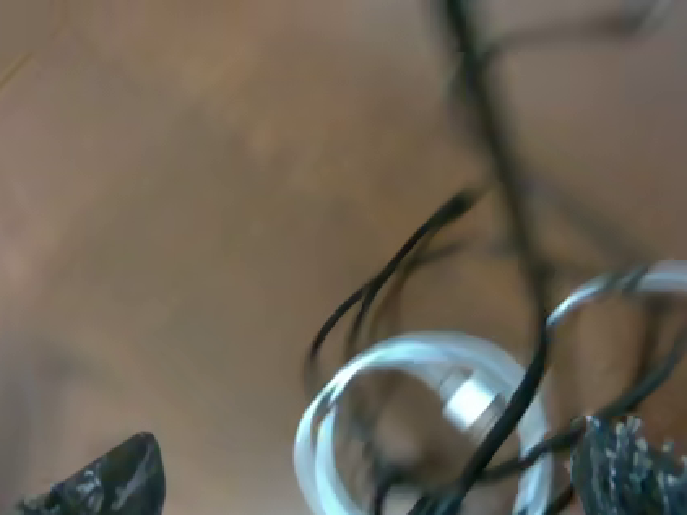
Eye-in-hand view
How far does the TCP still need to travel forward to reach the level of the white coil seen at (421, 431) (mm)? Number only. 129
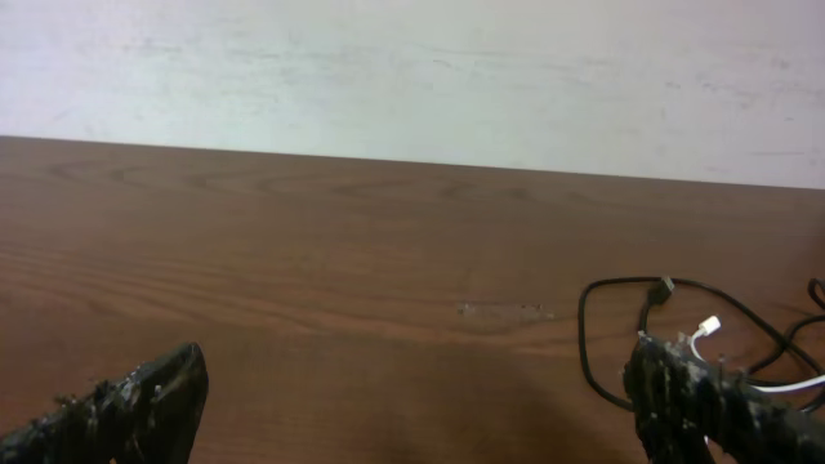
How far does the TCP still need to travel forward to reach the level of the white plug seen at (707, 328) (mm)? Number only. 209
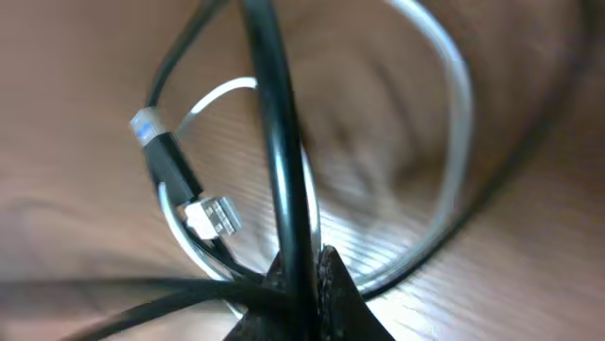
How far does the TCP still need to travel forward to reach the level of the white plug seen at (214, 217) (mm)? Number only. 32
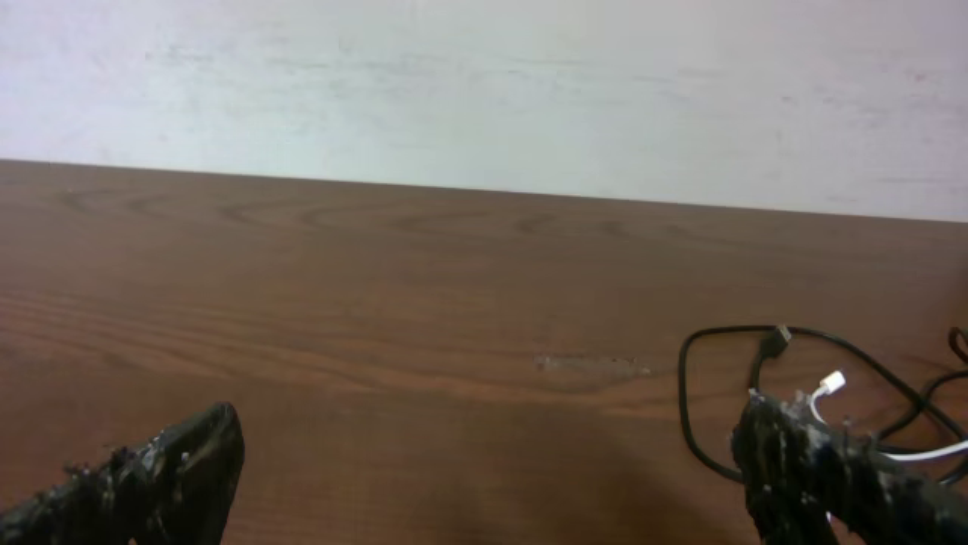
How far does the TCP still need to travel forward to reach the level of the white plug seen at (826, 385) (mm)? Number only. 208
